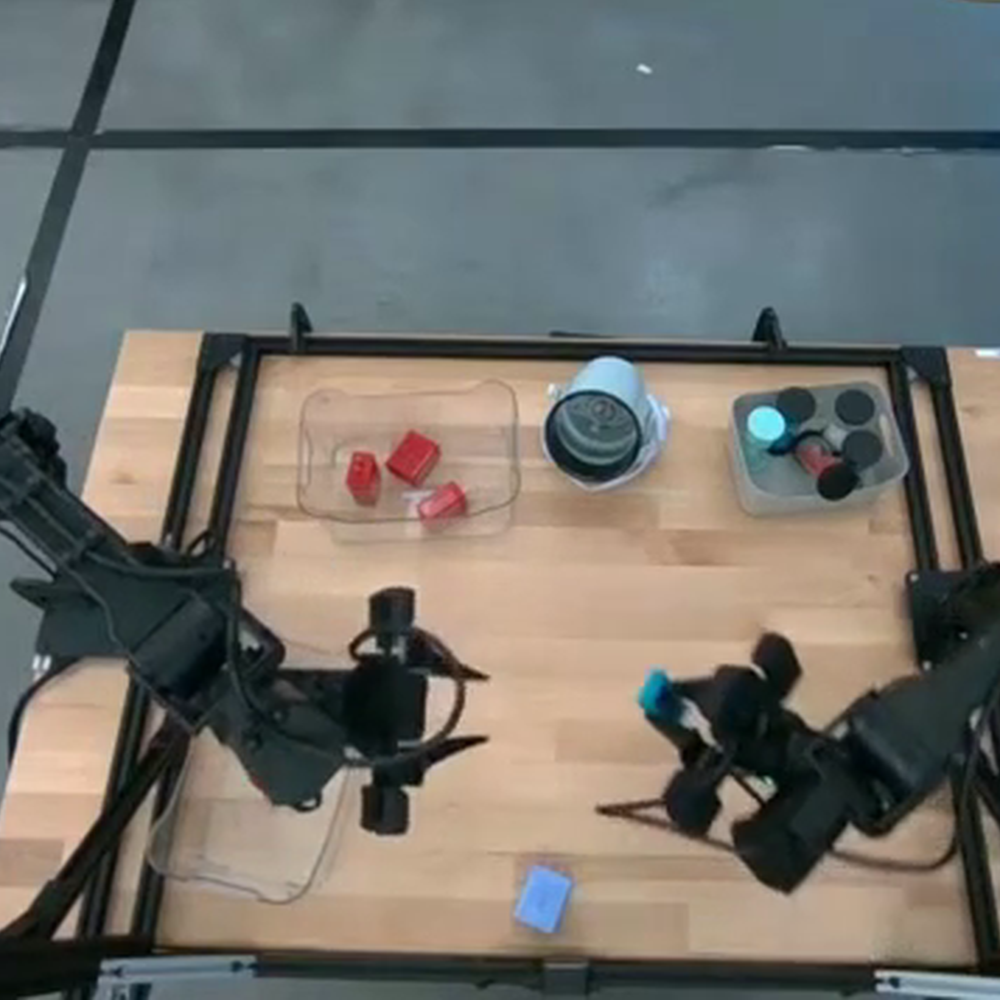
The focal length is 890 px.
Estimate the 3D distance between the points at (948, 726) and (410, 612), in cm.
40.0
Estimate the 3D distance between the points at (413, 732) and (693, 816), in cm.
25.5
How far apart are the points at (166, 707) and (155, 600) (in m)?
0.072
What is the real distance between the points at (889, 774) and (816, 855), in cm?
7.8
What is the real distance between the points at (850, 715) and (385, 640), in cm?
35.5
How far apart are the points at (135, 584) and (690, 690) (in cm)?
47.5
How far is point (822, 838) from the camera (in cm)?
63.9
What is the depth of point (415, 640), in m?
0.697
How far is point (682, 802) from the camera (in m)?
0.718
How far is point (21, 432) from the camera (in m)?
0.670
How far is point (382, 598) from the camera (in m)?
0.688
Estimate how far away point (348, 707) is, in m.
0.638
